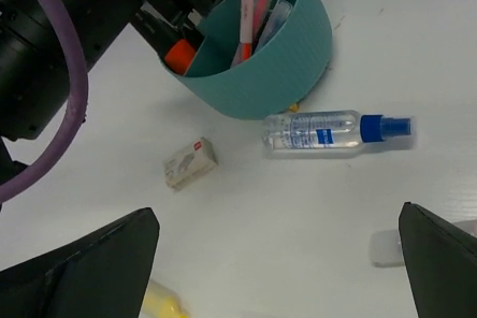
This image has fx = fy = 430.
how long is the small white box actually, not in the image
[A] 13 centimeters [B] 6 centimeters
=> B
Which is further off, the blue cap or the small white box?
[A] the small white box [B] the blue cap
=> A
